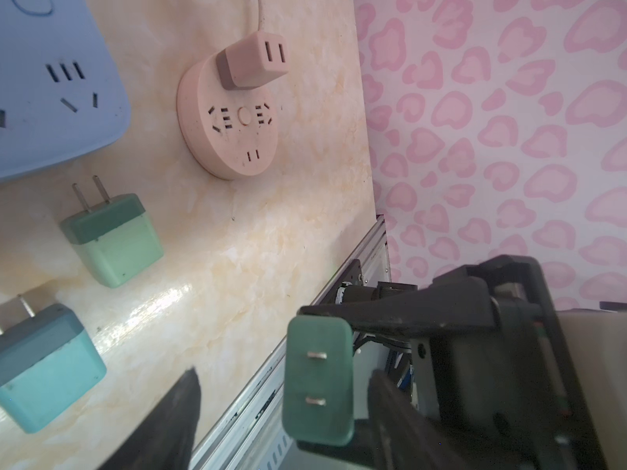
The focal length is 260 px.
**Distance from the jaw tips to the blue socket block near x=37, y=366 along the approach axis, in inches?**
1.2 inches

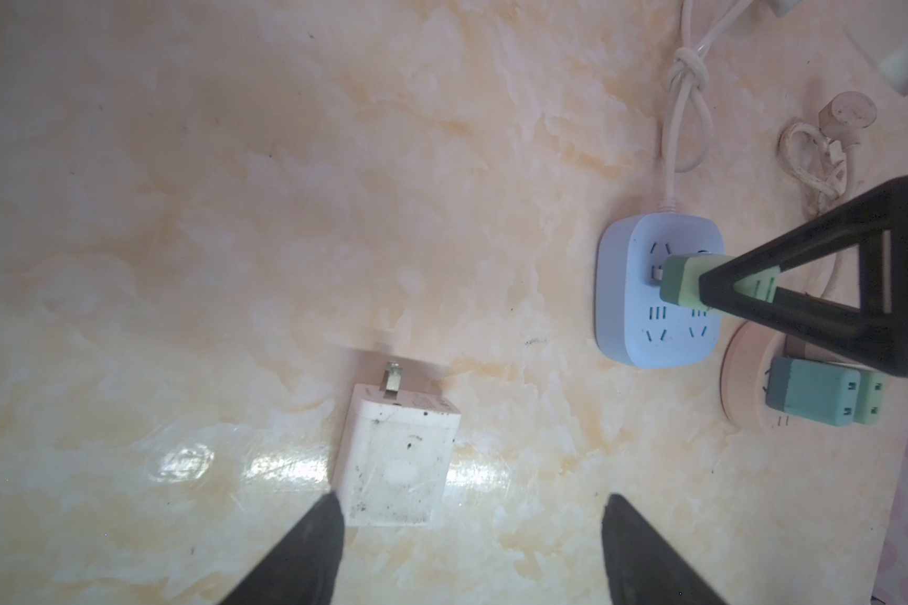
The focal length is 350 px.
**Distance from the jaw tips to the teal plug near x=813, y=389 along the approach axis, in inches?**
6.0 inches

